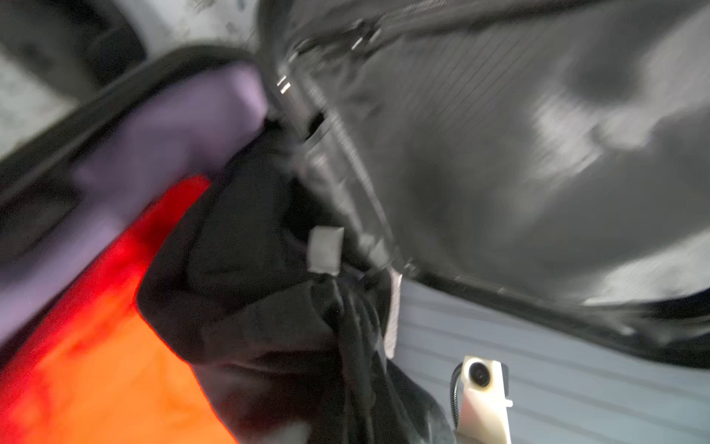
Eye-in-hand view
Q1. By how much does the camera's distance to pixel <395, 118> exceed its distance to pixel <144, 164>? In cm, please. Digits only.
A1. 7.1

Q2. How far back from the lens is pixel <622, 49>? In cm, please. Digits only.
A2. 9.9

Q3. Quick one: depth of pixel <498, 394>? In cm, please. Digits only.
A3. 23.9

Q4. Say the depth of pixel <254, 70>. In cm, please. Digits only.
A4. 13.4

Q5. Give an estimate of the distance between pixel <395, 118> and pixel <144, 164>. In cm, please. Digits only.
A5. 14.6

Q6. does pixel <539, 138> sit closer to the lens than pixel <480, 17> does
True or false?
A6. False

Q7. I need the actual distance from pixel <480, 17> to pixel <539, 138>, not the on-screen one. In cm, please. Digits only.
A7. 7.3

